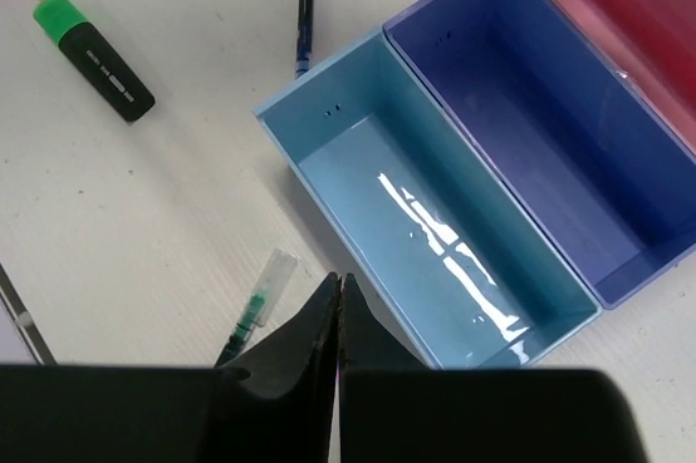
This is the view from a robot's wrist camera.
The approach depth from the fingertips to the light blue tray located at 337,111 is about 14 cm.
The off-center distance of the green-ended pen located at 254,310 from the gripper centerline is 6 cm left.
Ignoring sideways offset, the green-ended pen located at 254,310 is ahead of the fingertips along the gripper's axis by 6 cm.
